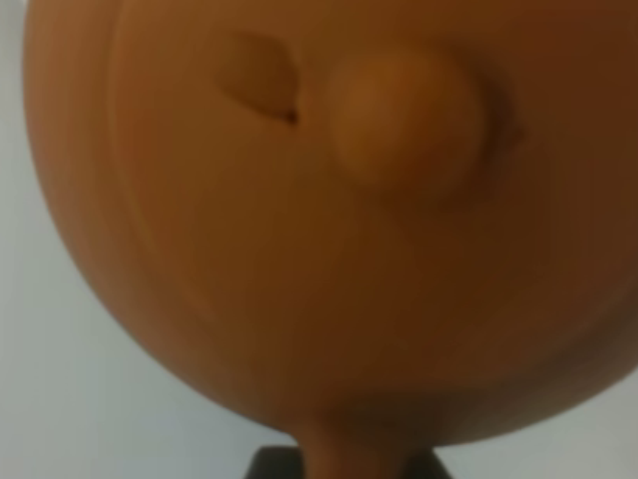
<question>From this vantage point, how far off is pixel (248, 101)? (in centimetres) Just the number.</question>
<answer>8.8</answer>
<question>From this vantage point, how far off is pixel (213, 48)? (in centimetres) Just the number.</question>
<answer>8.7</answer>
<question>From this vantage point, how far off is pixel (399, 28)? (in centimetres) Just the number.</question>
<answer>8.5</answer>
<question>From this vantage point, how far off is pixel (420, 44)? (in centimetres) Just the number.</question>
<answer>8.5</answer>
<question>From this vantage point, how far off is pixel (540, 61)? (in centimetres) Just the number.</question>
<answer>8.7</answer>
<question>From this vantage point, how far off is pixel (220, 48)? (in centimetres) Just the number.</question>
<answer>8.7</answer>
<question>Need depth of pixel (80, 458) from the camera. (in centimetres) Just the number.</question>
<answer>29.8</answer>
